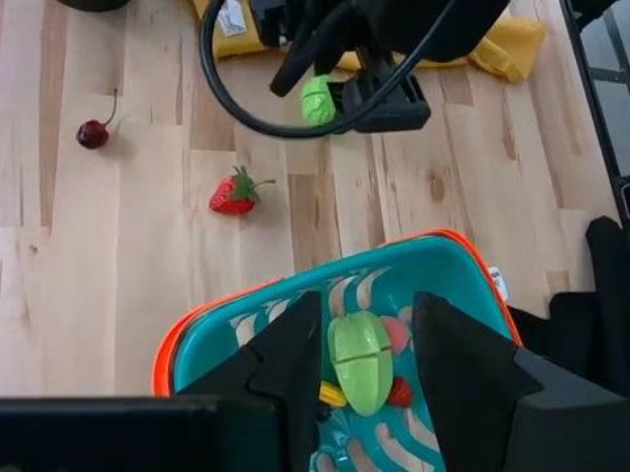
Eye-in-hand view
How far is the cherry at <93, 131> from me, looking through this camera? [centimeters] 32.9
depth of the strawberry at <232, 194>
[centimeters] 33.2
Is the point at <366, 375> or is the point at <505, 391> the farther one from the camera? point at <366, 375>
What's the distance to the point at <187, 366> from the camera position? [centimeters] 23.4
